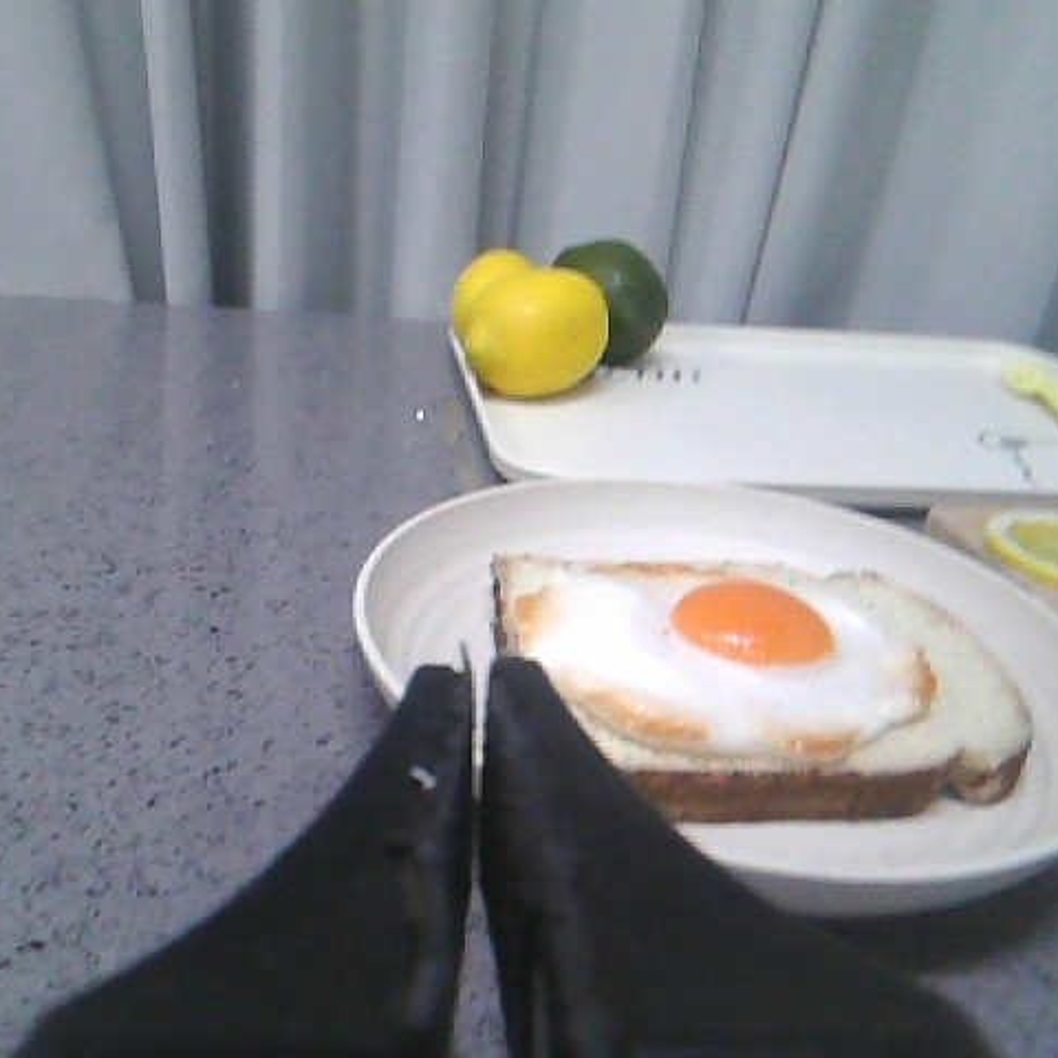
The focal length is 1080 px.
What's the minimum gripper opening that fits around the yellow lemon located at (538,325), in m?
0.073
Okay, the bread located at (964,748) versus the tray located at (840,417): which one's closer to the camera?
bread
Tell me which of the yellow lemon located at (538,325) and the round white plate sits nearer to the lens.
round white plate
